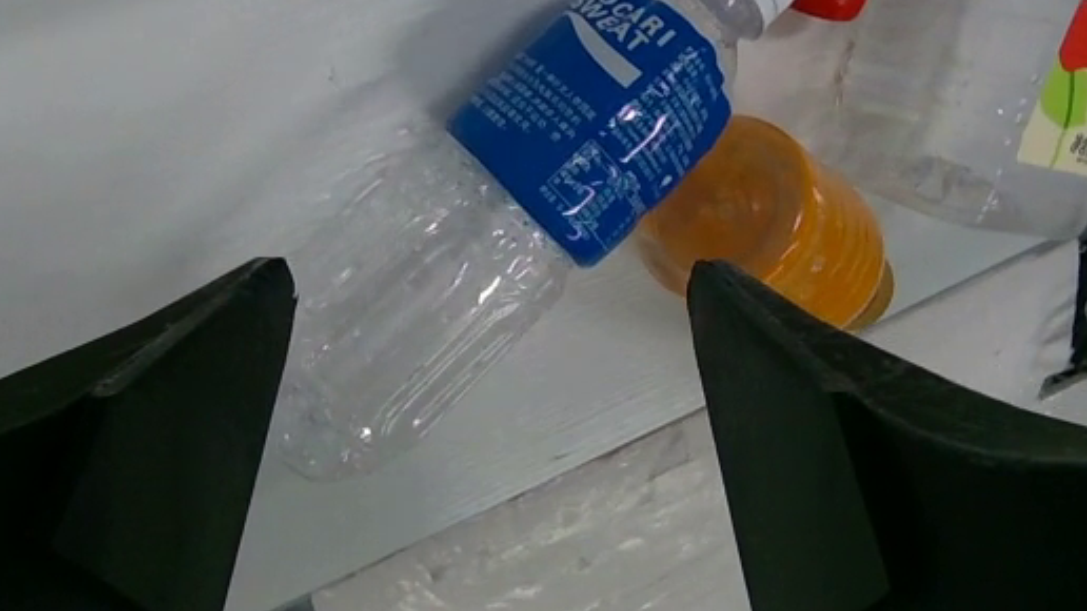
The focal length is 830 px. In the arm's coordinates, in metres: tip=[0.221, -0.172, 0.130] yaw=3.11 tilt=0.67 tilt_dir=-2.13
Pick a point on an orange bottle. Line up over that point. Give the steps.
Orange bottle: pixel (759, 205)
Spot straight below the gripper: (355, 120)
Gap right in the image ≈ 0.113 m
Gap up in the image ≈ -0.026 m
Image right, in the arm's axes = (cos(yaw), sin(yaw)) = (cos(3.11), sin(3.11)) = (-1.000, 0.032)
Image up, in the arm's axes = (-sin(yaw), cos(yaw)) = (-0.032, -1.000)
Move = gap right × image right + gap up × image up = 0.113 × (-1.000, 0.032) + (-0.026) × (-0.032, -1.000) = (-0.112, 0.030) m
New position = tip + move = (0.221, -0.172) + (-0.112, 0.030) = (0.109, -0.142) m
Distance to move = √((-0.112)² + 0.030²) = 0.116 m
Lined up already (within 0.02 m)? 0.116 ≥ 0.02, so no
